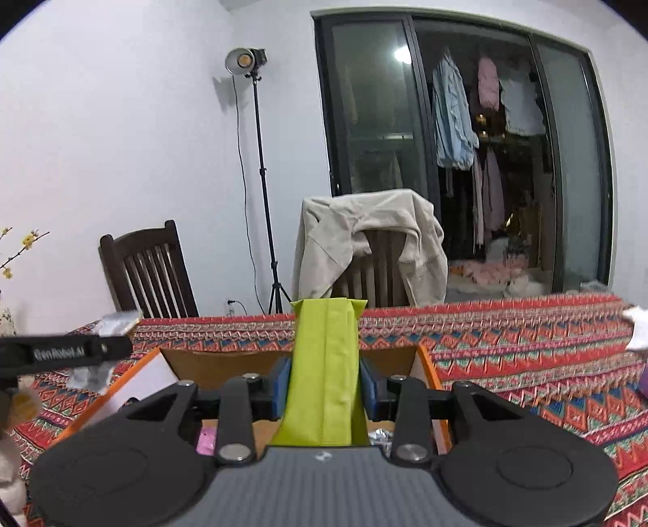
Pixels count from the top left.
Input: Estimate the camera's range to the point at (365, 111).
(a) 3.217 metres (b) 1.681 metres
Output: b
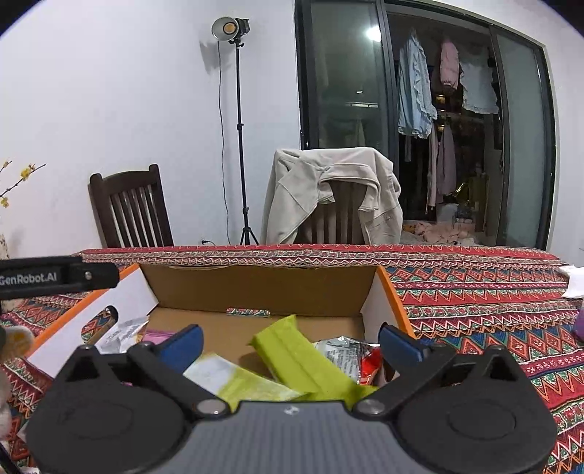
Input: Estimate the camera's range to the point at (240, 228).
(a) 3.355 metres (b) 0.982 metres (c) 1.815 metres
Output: c
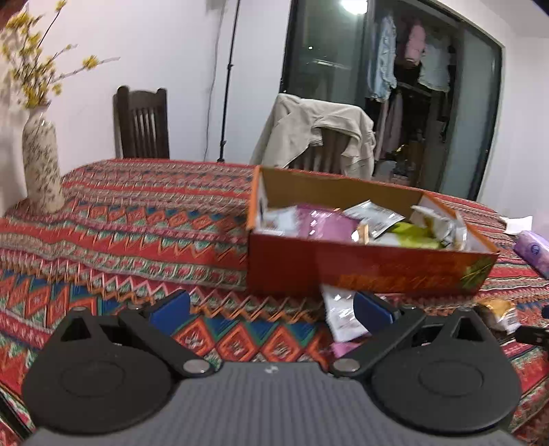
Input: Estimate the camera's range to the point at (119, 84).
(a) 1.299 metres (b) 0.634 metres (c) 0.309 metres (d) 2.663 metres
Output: b
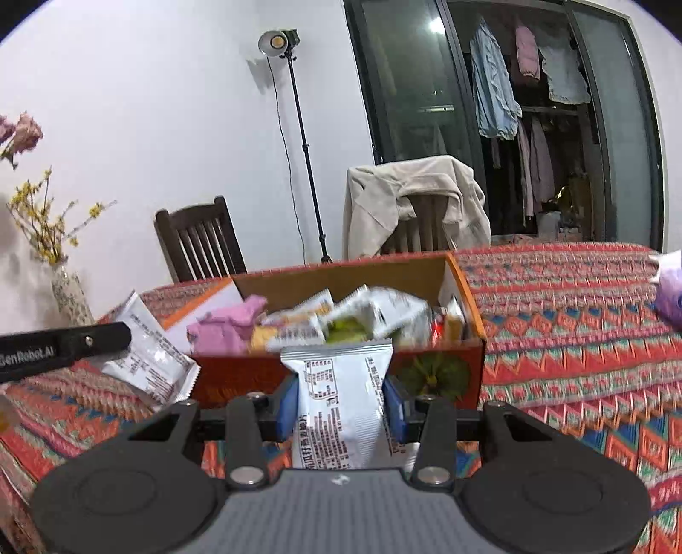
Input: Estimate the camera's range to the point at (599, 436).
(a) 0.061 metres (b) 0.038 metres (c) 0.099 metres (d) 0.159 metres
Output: d
